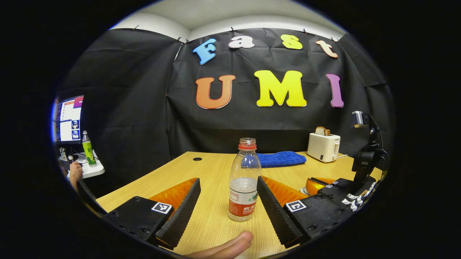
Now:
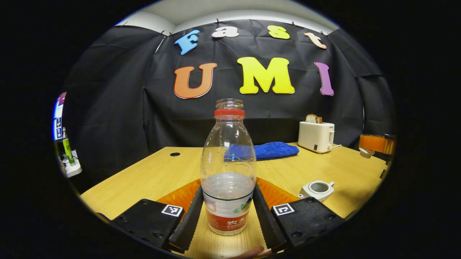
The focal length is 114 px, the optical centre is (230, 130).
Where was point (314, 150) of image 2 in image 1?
[320, 160]
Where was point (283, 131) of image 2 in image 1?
[295, 141]
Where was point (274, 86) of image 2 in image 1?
[288, 99]
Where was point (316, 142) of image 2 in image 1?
[322, 153]
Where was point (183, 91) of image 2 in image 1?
[205, 102]
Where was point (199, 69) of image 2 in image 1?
[219, 81]
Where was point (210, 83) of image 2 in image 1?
[230, 95]
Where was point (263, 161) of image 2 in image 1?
[274, 168]
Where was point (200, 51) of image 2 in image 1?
[219, 62]
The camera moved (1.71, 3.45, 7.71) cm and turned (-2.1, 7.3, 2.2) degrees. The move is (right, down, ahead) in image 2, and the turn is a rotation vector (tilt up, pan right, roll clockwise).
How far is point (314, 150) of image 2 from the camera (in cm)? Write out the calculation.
Same point in image 1: (320, 160)
Lens distortion: too large to triangulate
Estimated depth ≈ 43.2 cm
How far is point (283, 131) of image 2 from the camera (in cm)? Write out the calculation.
Same point in image 1: (295, 141)
Lens distortion: too large to triangulate
Estimated depth ≈ 61.6 cm
